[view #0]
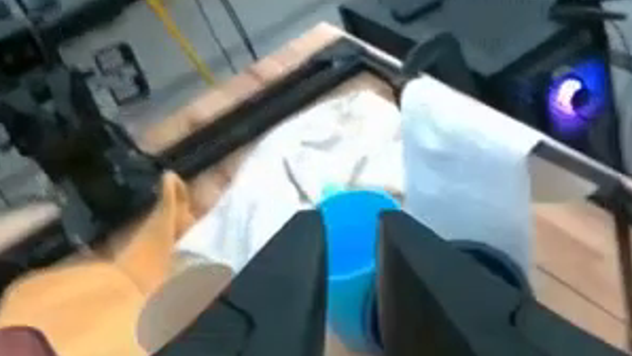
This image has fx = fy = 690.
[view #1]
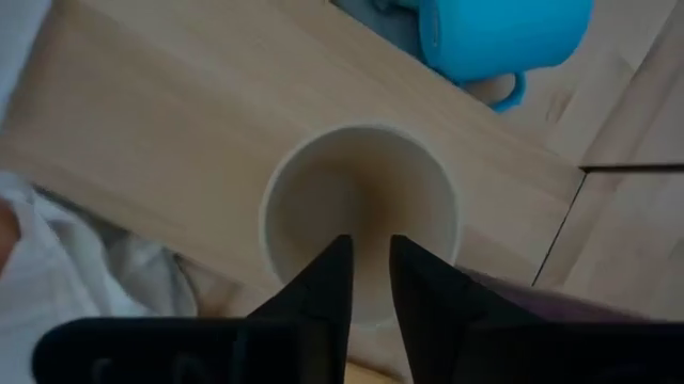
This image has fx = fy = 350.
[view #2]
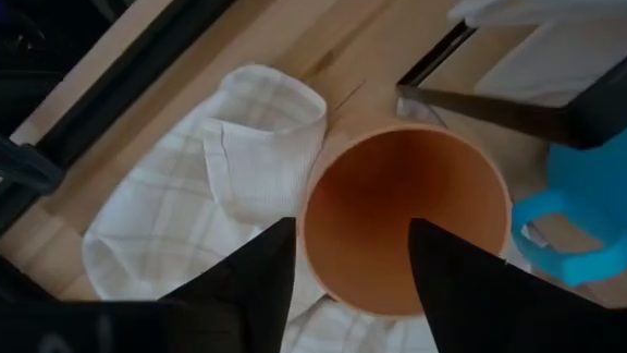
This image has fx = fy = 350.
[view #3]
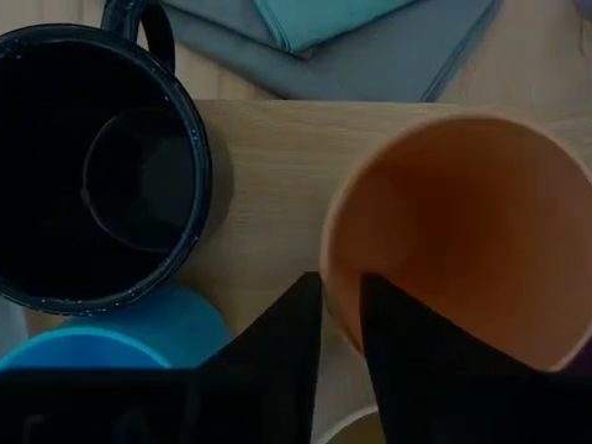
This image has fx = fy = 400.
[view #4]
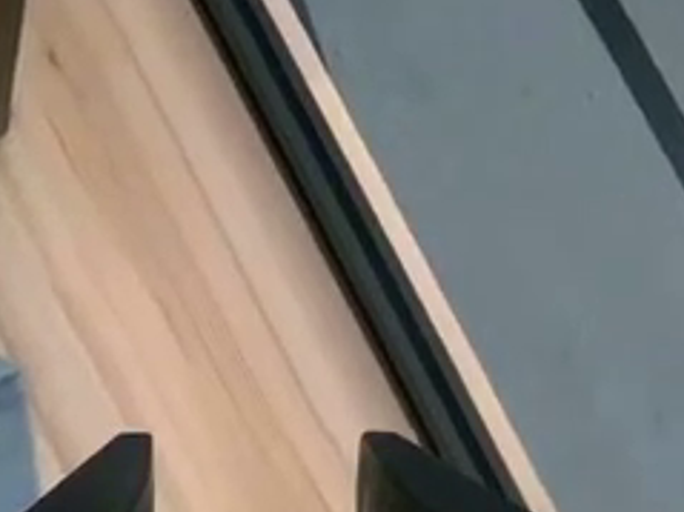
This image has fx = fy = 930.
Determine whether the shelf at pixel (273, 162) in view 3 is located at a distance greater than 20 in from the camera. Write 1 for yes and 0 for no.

0

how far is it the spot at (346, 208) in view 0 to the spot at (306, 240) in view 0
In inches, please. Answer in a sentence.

My estimate is 16.9 in.

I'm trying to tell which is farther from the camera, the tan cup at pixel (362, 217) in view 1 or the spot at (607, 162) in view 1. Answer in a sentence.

It's the spot at (607, 162) in view 1.

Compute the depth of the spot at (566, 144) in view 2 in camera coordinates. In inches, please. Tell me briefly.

2.8 in, roughly.

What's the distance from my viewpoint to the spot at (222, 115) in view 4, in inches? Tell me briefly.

Depth: 15.3 in.

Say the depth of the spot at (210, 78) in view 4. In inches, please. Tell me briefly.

Somewhere near 15.4 in.

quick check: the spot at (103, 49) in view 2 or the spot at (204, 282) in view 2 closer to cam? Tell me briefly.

Looks like the spot at (204, 282) in view 2.

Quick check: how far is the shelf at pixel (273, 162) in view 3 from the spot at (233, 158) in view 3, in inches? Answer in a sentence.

I get 0.9 in.

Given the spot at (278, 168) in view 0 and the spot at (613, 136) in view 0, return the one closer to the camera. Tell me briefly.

The spot at (278, 168) in view 0.

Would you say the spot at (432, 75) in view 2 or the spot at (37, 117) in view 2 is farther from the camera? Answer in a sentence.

That's the spot at (37, 117) in view 2.

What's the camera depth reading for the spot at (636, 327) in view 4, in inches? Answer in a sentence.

The camera is 60.6 in from the spot at (636, 327) in view 4.

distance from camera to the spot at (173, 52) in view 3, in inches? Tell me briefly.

Looks like 7.5 in.

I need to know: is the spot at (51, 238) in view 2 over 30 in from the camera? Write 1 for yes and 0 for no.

0

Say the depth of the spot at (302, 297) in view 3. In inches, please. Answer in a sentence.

It's about 3.4 in away.

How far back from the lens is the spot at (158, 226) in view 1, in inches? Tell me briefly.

About 8.7 in from the camera.

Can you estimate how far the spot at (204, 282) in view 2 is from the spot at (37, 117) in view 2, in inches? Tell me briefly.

Best guess: 9.6 in.

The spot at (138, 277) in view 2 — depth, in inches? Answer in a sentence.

It's 9.6 in away.

